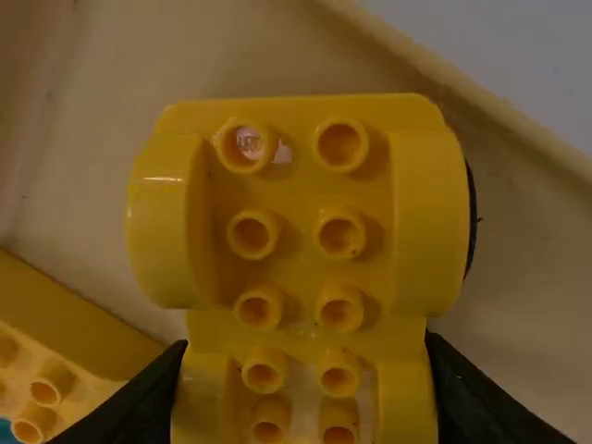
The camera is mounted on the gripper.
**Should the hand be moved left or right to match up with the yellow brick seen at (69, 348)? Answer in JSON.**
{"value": "left"}

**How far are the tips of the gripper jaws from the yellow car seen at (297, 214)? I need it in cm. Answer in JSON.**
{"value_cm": 4.8}

